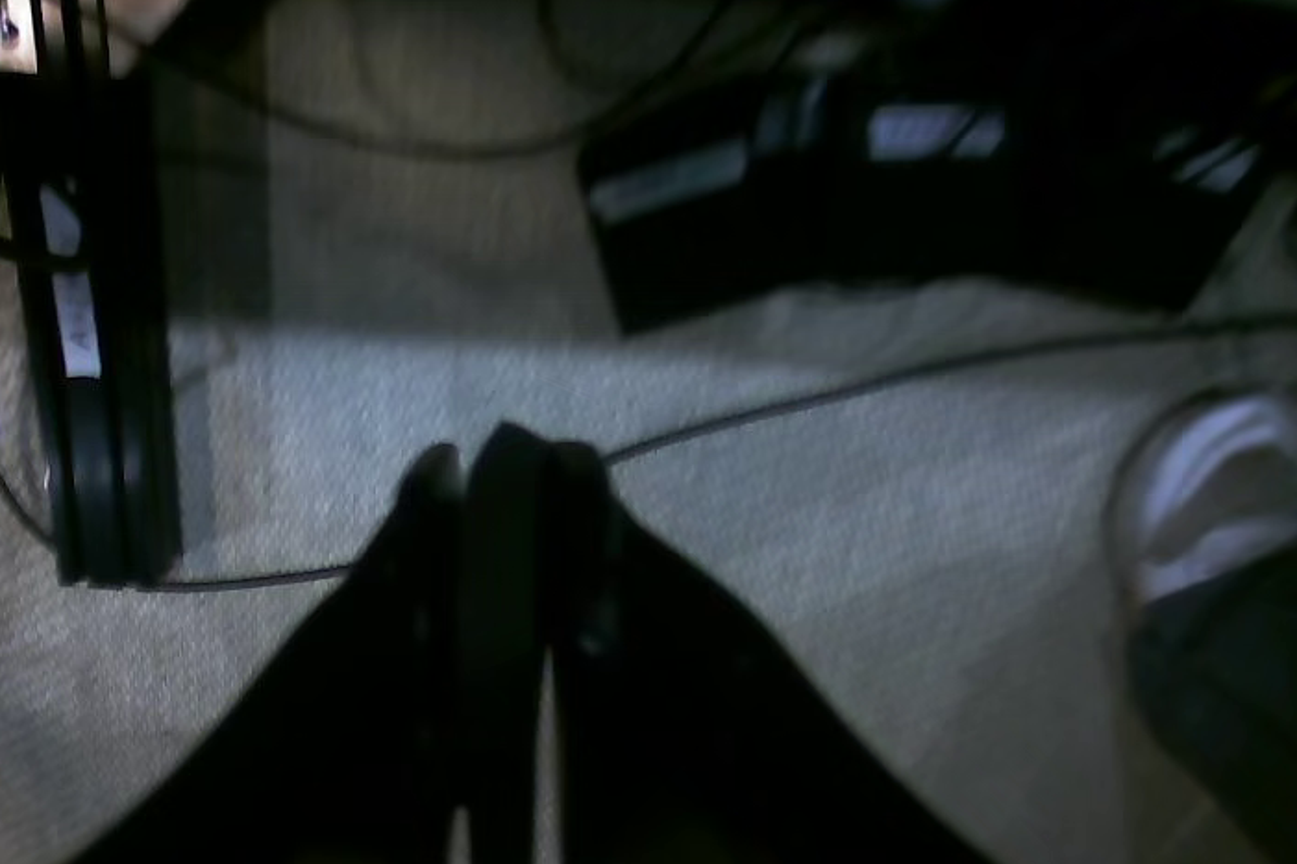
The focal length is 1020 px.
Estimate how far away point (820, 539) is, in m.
0.65
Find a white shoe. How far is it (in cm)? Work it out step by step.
Location: (1212, 493)
Endpoints: (1161, 415), (1236, 567)
Span in pixels = √((1236 - 1161)² + (567 - 415)²) = 169 px
Real span ≈ 10.7 cm
Depth = focal length · real span / span in pixels = 1020 · 10.7 / 169 = 64.6 cm
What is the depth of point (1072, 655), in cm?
69.9
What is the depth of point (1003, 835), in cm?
76.9
